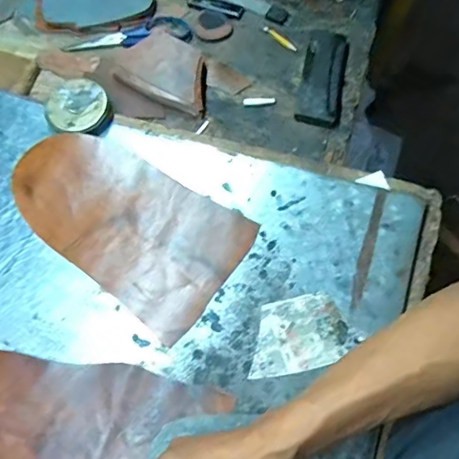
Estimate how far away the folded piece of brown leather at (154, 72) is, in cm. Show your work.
Opposite edges: (115, 53), (205, 101)
True size ≈ 13.4 cm
Apparent size = √((205 − 115)² + (101 − 53)²) = 102 px
Focal length ≈ 460 px
Distance = focal length × true size ÷ apparent size = 460 × 13.4 ÷ 102 = 60.4 cm
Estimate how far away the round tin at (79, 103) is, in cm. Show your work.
Opposite edges: (44, 107), (112, 107)
True size ≈ 8.4 cm
Apparent size = 112 − 44 = 68 px
Distance = focal length × true size ÷ apparent size = 460 × 8.4 ÷ 68 = 56.8 cm
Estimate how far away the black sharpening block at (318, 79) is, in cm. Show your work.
Opposite edges: (334, 33), (314, 125)
True size ≈ 12.5 cm
Apparent size = √((334 − 314)² + (125 − 33)²) = 94 px
Distance = focal length × true size ÷ apparent size = 460 × 12.5 ÷ 94 = 61.2 cm
